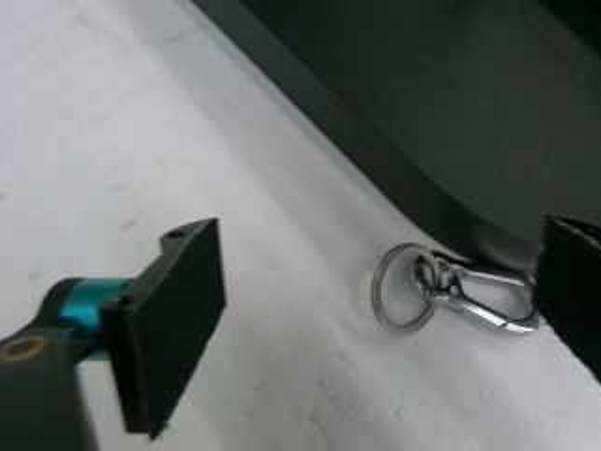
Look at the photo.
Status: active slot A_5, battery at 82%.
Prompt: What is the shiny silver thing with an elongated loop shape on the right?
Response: A carabiner-style clip

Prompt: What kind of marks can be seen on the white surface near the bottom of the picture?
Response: Thin cracks or creases

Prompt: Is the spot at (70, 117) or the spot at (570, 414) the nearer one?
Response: It looks like the spot at (570, 414) is nearer.

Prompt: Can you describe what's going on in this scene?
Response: A metal clip with a round ring attached lies on a worn white surface, beside the edge of a large dark object. Black gripper fingers come in from the left and right sides, and a shiny teal part shows at the lower left.

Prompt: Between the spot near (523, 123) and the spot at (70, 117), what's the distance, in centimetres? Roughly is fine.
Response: Around 18cm.

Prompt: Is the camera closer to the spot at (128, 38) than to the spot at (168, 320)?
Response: no

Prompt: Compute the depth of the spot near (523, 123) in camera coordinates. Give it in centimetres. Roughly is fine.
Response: It's about 17cm away.

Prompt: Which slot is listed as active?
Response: A_5

